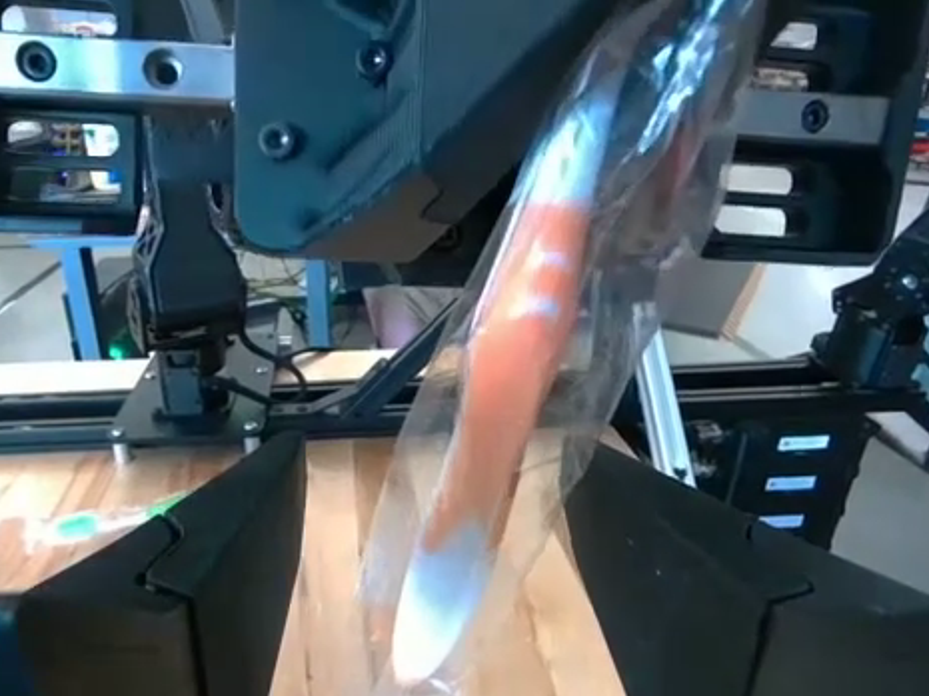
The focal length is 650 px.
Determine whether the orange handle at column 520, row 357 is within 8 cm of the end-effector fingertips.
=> Yep
